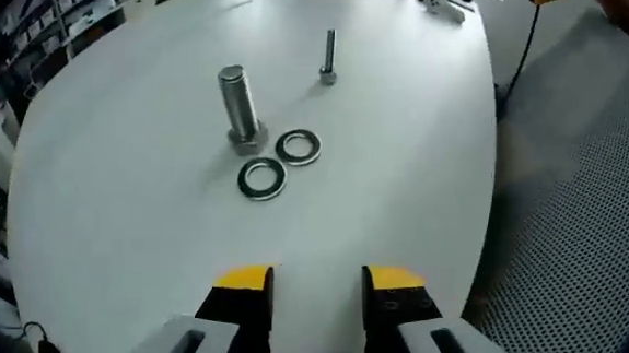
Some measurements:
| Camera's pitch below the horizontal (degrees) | 57 degrees |
